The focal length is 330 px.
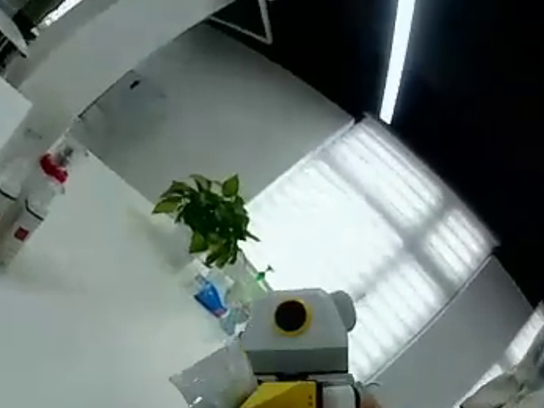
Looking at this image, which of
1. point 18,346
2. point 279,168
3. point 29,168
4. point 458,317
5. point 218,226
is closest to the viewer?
point 18,346

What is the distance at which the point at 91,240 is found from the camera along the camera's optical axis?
1.988 ft

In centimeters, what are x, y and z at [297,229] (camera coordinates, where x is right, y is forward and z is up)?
(20.0, 263.2, -20.4)

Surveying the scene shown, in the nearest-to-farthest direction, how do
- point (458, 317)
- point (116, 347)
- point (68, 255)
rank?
point (116, 347)
point (68, 255)
point (458, 317)

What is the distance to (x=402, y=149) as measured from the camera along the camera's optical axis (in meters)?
2.817

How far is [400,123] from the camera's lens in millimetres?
2927

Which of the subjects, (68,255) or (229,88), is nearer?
(68,255)

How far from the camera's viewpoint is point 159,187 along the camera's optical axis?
2.828 metres

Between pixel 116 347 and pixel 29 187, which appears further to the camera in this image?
pixel 116 347

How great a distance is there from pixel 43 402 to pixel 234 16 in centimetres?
392.0

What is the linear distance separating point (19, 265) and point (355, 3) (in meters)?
2.868

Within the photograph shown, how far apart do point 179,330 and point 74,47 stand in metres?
2.480

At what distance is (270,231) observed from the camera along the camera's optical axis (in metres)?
2.651

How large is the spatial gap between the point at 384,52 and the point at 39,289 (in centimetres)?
289.0

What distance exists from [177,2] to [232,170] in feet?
5.330

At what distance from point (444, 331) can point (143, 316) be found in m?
2.418

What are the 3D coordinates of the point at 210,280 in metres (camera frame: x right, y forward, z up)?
(-0.206, 1.083, -0.254)

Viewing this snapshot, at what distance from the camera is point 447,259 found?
7.927 feet

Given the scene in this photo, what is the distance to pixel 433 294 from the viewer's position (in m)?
2.325

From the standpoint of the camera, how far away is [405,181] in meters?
2.701

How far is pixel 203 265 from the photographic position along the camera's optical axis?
145.3 centimetres

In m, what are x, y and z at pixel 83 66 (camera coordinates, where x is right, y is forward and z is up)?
(-1.489, 2.245, 1.206)

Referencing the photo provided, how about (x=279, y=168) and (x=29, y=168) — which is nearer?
(x=29, y=168)
